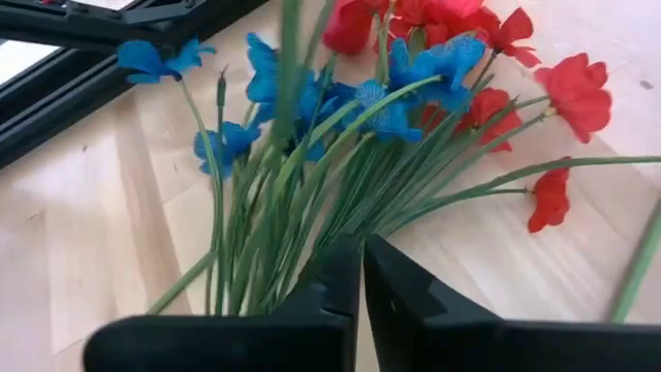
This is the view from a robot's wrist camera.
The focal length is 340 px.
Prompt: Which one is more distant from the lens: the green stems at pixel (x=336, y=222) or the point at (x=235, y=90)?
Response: point at (x=235, y=90)

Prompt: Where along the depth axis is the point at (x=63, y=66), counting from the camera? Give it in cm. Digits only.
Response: 27.0

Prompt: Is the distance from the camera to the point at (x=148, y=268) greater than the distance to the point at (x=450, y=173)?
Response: yes

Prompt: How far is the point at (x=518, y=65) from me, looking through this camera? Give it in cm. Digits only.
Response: 18.4

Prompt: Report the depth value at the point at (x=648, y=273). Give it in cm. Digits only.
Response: 13.5

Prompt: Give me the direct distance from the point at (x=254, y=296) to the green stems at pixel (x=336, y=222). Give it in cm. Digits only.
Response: 5.0

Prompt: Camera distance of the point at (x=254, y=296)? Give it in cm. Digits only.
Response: 15.1

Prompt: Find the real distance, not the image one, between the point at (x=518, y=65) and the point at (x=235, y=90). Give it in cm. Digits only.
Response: 17.8

